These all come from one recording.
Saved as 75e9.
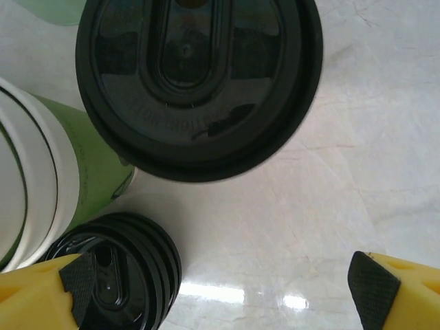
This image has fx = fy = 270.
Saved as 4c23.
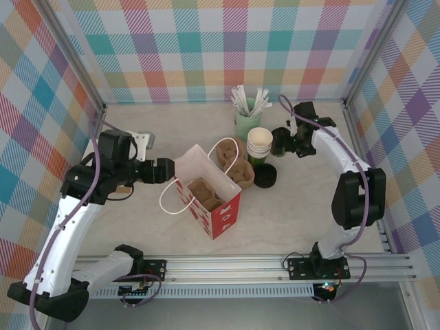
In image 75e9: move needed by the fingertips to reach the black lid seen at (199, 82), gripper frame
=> Left by 0.7 cm; up by 5.8 cm; forward by 2.0 cm.
